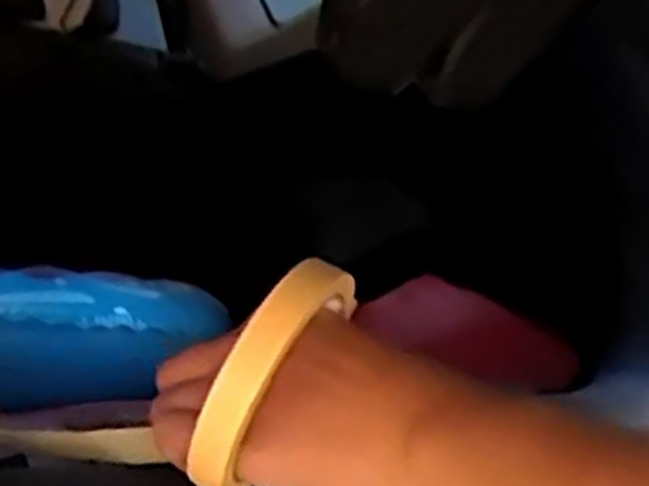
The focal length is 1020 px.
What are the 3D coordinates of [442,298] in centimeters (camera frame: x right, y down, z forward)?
(12.7, 6.0, 113.5)

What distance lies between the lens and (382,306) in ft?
3.72

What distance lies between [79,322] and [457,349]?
0.39 meters

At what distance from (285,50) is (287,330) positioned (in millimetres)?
1209

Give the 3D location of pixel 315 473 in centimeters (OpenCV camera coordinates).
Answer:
(-0.4, 8.0, 35.8)

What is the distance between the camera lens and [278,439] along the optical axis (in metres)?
0.36

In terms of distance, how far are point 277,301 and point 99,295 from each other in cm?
62.4

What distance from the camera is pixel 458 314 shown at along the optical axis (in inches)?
43.58

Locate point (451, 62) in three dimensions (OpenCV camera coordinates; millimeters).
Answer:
(38, -54, 312)

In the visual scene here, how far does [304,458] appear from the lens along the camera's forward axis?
0.36 meters

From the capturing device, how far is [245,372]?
13.40 inches

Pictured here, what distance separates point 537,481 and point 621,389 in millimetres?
478

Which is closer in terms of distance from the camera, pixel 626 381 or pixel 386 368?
pixel 386 368

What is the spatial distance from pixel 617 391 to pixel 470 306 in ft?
1.26

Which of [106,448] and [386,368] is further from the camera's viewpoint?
[106,448]

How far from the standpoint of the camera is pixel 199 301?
1034mm

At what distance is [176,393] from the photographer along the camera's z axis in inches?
15.64

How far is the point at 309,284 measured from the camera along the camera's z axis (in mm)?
361

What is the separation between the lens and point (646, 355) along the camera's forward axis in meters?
0.80

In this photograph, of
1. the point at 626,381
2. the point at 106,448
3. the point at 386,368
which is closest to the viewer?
the point at 386,368

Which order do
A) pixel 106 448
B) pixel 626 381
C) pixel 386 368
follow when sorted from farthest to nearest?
1. pixel 626 381
2. pixel 106 448
3. pixel 386 368
